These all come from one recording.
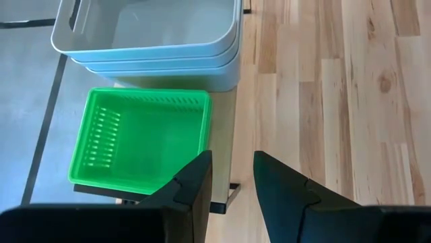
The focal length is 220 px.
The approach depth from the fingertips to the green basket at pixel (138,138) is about 19 cm.
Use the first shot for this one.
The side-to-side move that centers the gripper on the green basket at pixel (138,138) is 12 cm to the left.
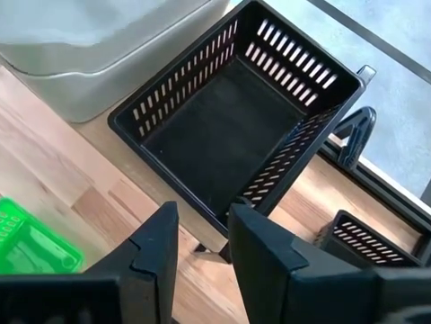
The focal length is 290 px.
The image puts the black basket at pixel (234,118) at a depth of 25 cm.
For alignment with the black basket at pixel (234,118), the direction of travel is right.
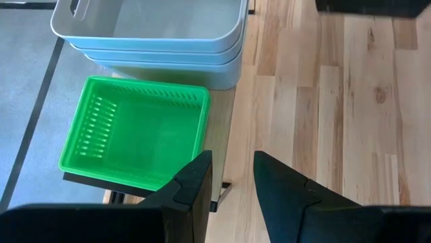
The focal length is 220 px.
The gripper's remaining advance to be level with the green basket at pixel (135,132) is 18 cm.
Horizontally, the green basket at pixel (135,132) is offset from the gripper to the left.
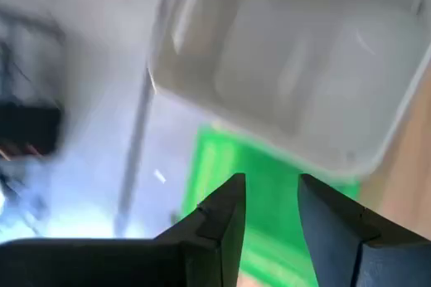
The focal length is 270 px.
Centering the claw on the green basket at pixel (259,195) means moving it 0 cm to the left and 10 cm down.
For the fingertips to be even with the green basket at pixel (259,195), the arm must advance 15 cm.
